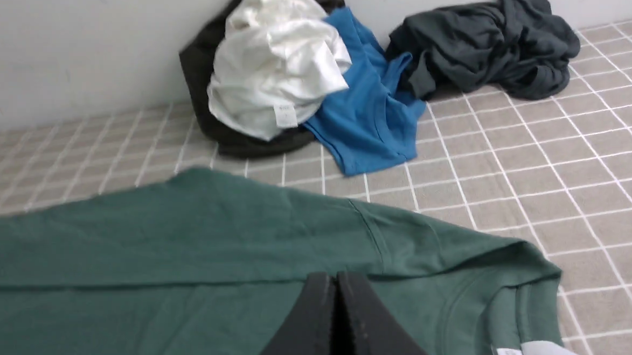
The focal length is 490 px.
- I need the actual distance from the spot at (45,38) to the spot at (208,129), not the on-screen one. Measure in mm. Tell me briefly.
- Approximately 300 mm.
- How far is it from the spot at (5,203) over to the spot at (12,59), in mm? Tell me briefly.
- About 246 mm.
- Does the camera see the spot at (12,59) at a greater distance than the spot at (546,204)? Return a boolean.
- true
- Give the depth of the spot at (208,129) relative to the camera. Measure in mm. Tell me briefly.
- Depth: 660 mm.
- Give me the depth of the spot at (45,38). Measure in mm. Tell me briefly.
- The depth is 731 mm.
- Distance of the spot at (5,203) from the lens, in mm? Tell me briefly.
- Its depth is about 648 mm.
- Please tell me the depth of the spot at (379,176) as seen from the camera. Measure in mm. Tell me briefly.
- It's 547 mm away.
